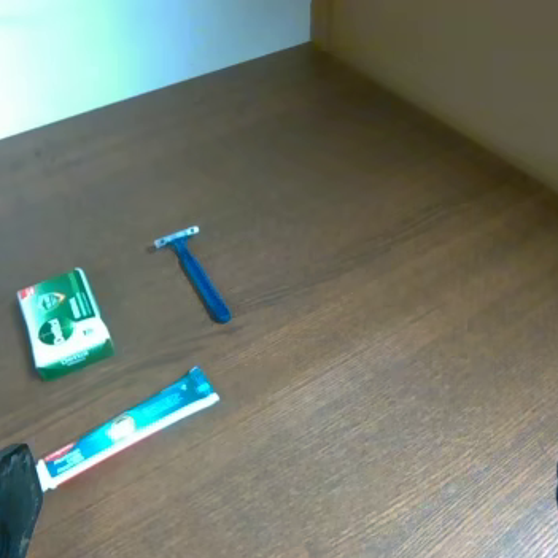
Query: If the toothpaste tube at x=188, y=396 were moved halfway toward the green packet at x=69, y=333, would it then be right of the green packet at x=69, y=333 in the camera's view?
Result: yes
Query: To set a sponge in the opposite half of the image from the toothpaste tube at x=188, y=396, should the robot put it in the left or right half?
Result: right
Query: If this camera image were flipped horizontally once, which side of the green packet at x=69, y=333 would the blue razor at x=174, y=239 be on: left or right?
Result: left
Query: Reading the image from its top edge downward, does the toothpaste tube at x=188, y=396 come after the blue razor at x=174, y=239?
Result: yes
